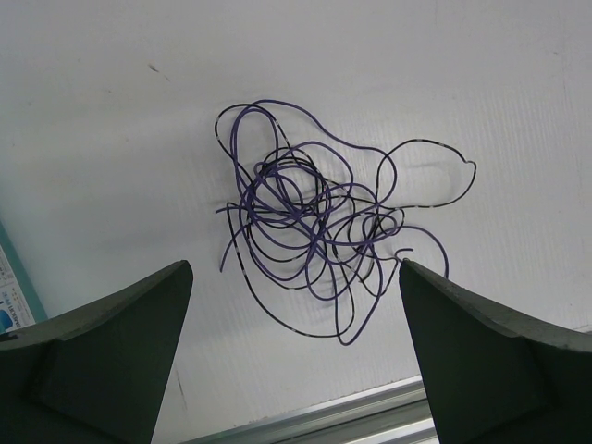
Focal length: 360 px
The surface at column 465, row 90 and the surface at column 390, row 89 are 6 cm apart.
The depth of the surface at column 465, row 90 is 26 cm.
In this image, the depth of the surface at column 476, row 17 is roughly 26 cm.
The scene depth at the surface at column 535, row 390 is 6 cm.
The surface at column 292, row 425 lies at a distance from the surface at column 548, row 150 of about 30 cm.
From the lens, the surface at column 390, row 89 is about 26 cm away.
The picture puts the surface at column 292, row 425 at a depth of 30 cm.
